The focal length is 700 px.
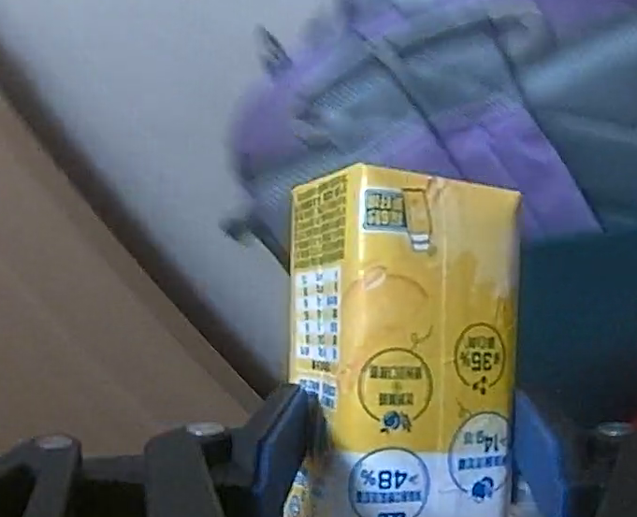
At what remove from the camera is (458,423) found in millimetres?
128

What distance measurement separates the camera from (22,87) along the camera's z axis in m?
0.734

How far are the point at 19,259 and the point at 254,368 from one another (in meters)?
0.353

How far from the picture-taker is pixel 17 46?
2.290ft

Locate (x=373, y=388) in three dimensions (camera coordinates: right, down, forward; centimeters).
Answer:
(1.0, 2.4, 12.6)

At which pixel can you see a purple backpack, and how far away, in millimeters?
(503, 88), 320 millimeters

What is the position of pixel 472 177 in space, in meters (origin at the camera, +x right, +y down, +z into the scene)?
(0.079, -0.042, 0.353)

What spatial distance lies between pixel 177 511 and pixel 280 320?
77.9 cm

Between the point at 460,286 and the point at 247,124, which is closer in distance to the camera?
the point at 460,286

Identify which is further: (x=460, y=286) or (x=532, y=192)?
(x=532, y=192)

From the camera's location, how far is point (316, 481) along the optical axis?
13.1 cm

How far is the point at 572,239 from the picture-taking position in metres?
0.325

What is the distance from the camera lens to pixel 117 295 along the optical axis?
760 millimetres

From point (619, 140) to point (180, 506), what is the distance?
30.8cm

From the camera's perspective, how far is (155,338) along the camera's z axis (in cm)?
78.9

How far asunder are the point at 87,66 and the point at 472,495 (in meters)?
0.670

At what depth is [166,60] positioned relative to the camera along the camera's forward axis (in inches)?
25.61
